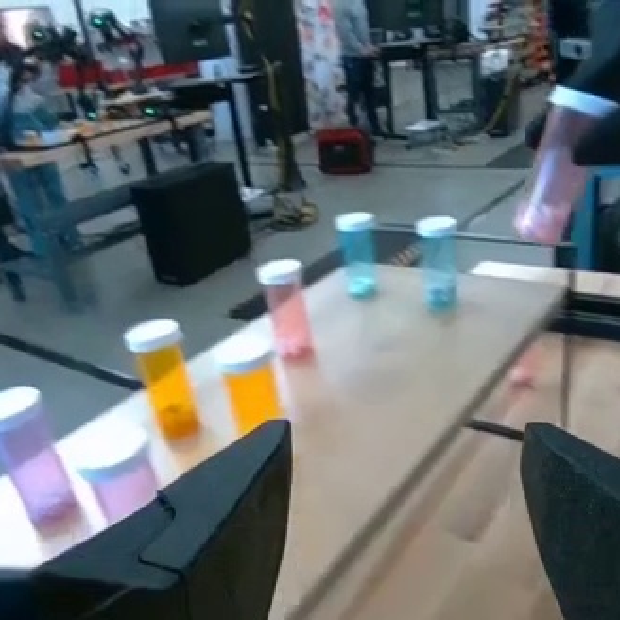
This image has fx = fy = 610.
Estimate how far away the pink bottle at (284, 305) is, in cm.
39.8
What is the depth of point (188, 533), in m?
0.065
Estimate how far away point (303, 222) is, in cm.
409.4
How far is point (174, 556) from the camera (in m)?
0.060
